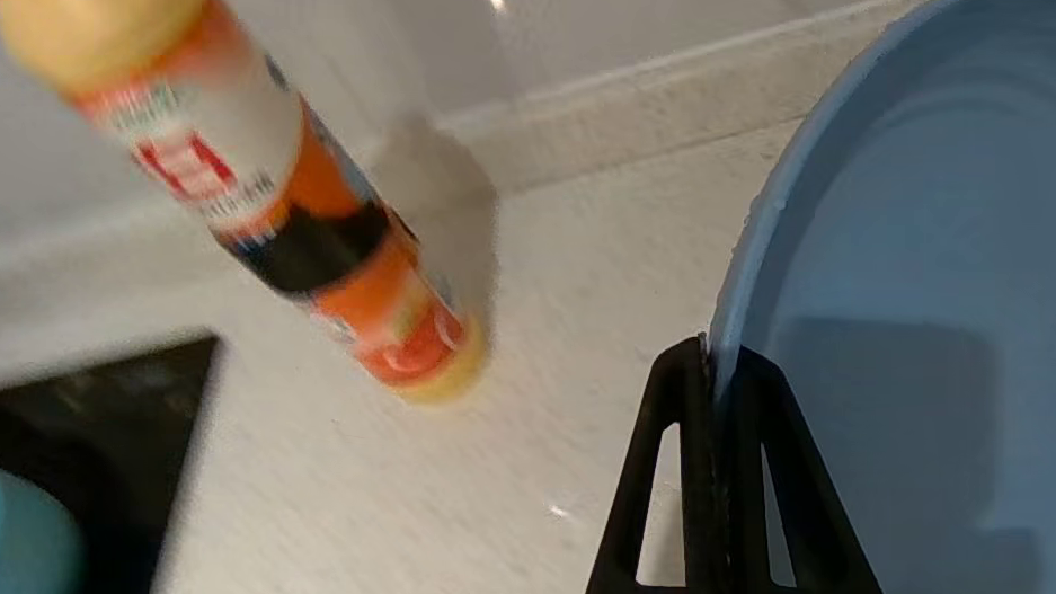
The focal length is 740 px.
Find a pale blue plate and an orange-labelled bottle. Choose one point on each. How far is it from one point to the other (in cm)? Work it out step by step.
Pale blue plate: pixel (997, 291), depth: about 18.4 cm
Orange-labelled bottle: pixel (145, 52), depth: about 20.4 cm
Gap across the image: about 23.9 cm
Depth gap = 20.4 - 18.4 = 2.0 cm
Distance = sqrt(gap across the image^2 + depth gap^2) = sqrt(23.9^2 + 2.0^2) = 24.0 cm
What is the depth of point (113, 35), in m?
0.198
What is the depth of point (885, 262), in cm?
16.5
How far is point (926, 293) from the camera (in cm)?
17.4
